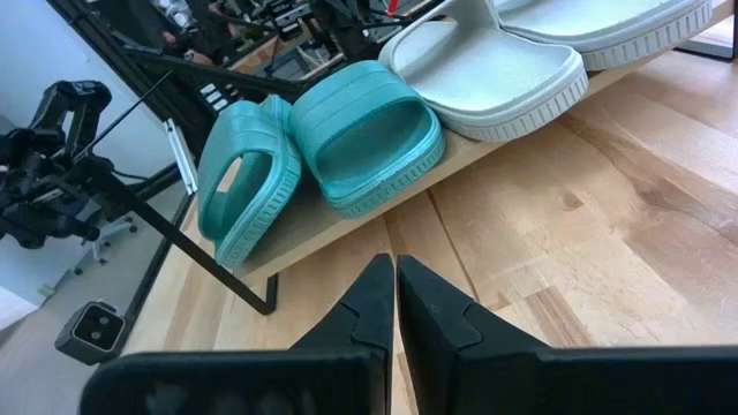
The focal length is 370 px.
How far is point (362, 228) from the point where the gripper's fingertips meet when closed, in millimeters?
229

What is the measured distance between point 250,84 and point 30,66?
3405 millimetres

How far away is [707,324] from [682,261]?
0.035 metres

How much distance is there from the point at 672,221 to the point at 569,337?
0.288ft

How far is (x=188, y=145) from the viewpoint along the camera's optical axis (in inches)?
28.27

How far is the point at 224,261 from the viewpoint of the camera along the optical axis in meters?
0.276

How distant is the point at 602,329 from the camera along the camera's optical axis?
0.590 feet

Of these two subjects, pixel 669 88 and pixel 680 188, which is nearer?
pixel 680 188

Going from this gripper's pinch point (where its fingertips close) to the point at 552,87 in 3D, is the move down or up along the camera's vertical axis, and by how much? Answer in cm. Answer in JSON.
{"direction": "up", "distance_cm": 8.4}

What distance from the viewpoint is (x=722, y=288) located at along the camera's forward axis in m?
0.167

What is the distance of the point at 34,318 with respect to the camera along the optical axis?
320.6 centimetres

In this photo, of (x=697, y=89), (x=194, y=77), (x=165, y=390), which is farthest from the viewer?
(x=194, y=77)

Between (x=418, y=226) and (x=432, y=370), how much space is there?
230 millimetres

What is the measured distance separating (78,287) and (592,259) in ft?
13.182

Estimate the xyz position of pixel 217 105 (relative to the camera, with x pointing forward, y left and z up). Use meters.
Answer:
(0.716, 0.287, 0.191)

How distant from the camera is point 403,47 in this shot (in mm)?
339

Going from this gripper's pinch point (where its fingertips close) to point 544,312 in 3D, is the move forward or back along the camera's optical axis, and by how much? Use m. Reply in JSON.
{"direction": "forward", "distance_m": 0.091}

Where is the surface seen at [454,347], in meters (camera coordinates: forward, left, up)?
(0.061, -0.014, -0.023)

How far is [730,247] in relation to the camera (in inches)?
7.00

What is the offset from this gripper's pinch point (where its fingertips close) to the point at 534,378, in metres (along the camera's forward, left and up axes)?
(-0.070, -0.007, 0.000)

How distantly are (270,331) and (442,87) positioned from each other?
0.237m

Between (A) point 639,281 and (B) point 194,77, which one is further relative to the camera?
(B) point 194,77

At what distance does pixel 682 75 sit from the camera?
273 mm

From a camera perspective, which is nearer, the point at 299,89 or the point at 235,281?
the point at 235,281

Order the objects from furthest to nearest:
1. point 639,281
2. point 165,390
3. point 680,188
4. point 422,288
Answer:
point 680,188, point 639,281, point 422,288, point 165,390

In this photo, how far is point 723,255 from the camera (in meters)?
0.177

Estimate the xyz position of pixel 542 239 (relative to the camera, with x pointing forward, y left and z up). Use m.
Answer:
(0.235, -0.111, -0.022)
